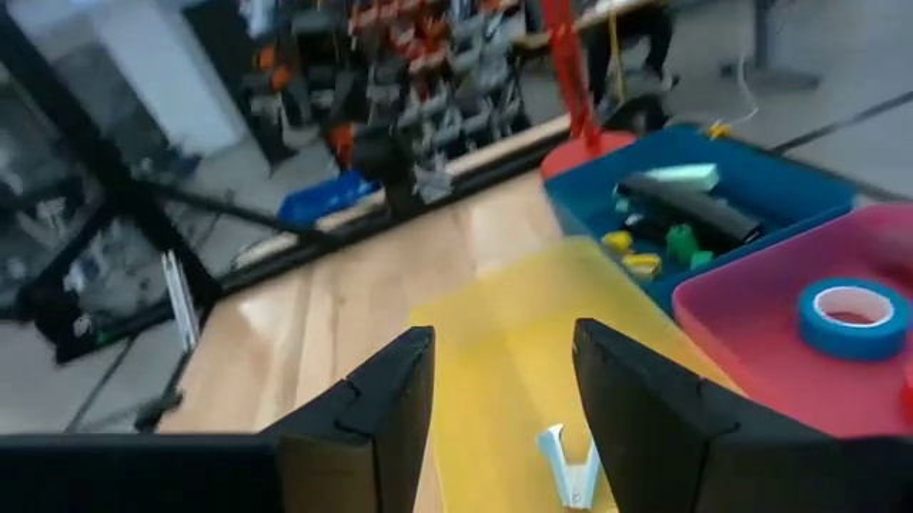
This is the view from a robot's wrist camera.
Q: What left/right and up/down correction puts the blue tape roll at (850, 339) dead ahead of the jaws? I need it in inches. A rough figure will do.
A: 10 inches right / 4 inches down
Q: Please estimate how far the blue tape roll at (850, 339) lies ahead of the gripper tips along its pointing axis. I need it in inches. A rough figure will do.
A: about 7 inches
